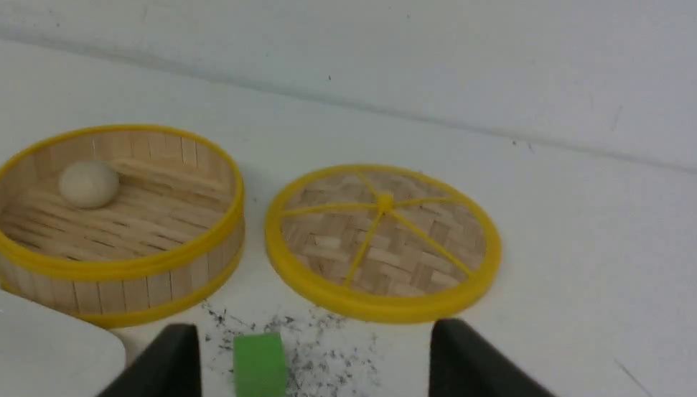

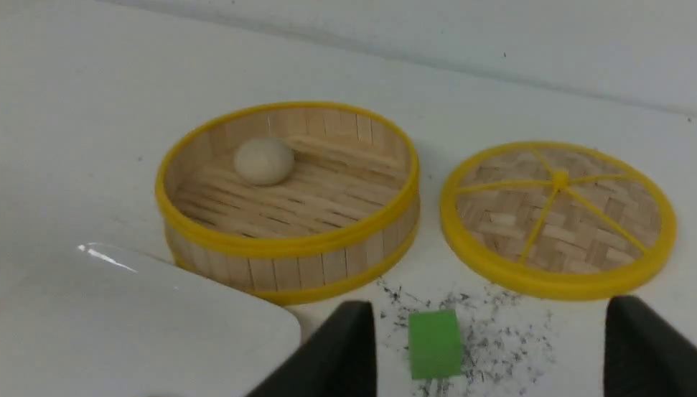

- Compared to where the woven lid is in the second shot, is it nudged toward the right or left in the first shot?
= left
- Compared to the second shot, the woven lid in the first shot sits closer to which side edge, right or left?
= left
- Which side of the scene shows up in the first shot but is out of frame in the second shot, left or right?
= right
